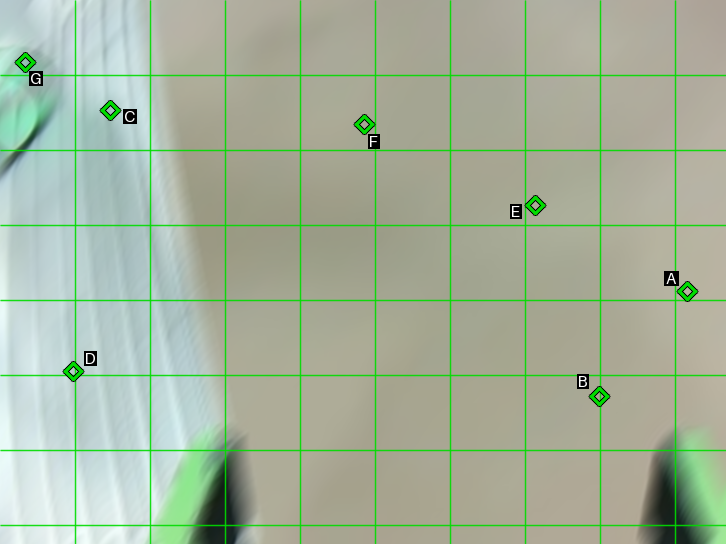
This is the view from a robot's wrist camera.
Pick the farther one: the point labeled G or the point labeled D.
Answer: the point labeled G
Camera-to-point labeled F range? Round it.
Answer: about 52cm
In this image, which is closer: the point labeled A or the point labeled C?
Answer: the point labeled A
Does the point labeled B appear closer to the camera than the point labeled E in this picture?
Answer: yes
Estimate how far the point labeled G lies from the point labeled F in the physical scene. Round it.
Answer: about 58cm
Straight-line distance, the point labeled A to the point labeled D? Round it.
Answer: about 48cm
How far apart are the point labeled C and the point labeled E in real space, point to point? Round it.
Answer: about 55cm
